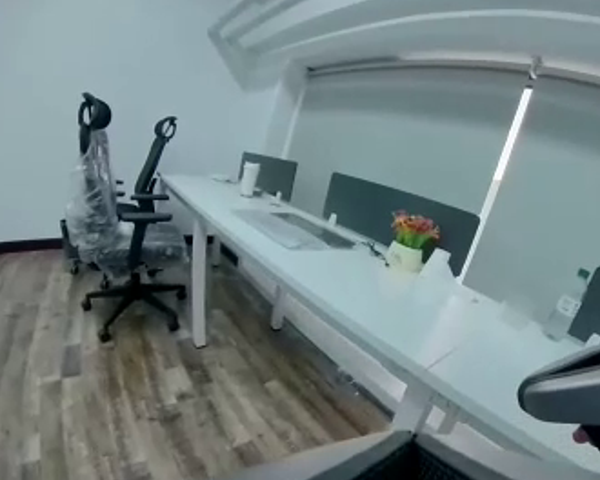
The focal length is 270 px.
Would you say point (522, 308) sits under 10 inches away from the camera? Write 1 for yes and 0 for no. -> 0
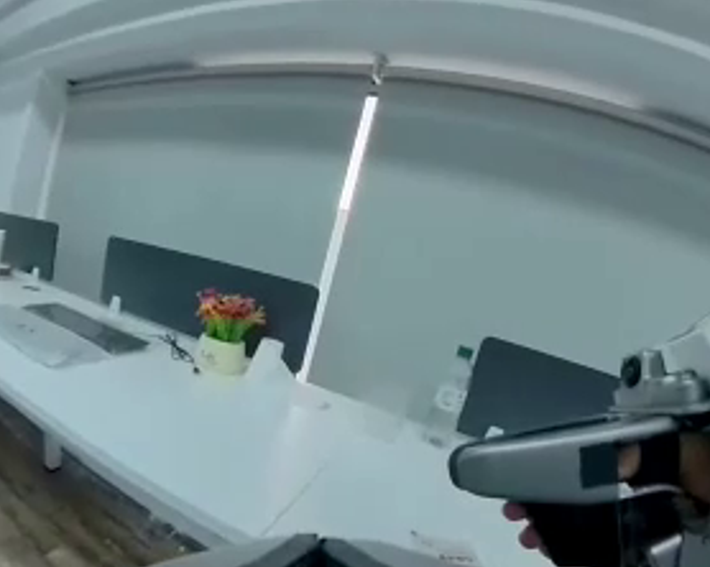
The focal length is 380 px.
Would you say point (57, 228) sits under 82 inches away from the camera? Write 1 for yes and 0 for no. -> 1
